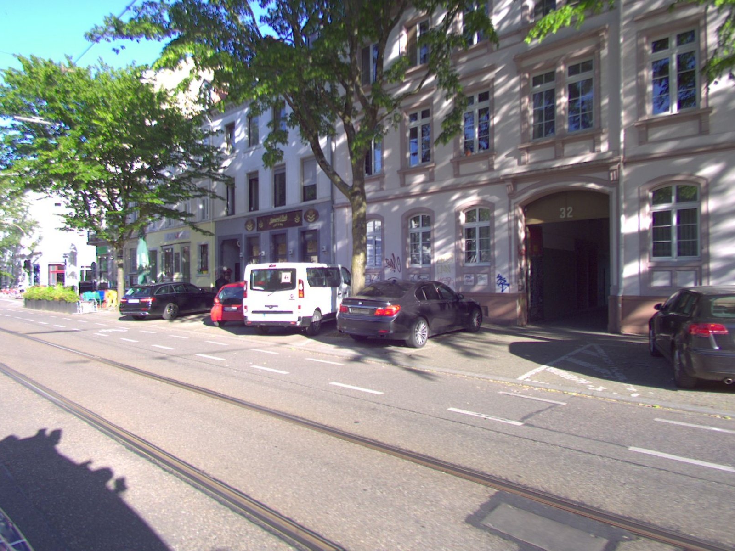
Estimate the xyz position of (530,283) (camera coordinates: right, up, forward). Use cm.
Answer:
(509, -23, 1468)

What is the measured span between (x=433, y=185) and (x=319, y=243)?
5934 millimetres

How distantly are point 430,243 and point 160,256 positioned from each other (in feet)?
66.5

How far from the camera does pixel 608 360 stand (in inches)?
351

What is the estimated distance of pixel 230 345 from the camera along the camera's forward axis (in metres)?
11.6

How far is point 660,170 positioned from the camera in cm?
1182

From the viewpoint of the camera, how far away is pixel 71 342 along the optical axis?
1162 centimetres

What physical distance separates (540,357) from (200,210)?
73.5ft

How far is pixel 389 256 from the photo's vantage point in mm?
17322

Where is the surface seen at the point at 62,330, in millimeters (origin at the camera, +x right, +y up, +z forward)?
(-10532, -1840, 15305)

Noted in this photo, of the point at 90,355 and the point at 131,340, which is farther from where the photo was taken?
the point at 131,340

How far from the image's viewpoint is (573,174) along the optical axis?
1308 cm

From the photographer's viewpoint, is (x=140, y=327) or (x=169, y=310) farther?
(x=169, y=310)

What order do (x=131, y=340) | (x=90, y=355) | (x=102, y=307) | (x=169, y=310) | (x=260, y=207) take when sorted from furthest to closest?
1. (x=102, y=307)
2. (x=260, y=207)
3. (x=169, y=310)
4. (x=131, y=340)
5. (x=90, y=355)

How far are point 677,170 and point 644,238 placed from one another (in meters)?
1.72

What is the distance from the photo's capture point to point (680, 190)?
39.4ft

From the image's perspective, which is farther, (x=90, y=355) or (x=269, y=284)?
(x=269, y=284)

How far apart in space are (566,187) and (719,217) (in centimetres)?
353

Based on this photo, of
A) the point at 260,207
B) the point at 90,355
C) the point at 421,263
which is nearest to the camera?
the point at 90,355

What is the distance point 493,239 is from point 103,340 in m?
11.9

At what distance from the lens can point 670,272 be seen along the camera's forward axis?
11747mm

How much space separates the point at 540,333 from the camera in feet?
42.5

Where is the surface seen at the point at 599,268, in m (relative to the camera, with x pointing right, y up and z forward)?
(10.45, 0.30, 21.27)
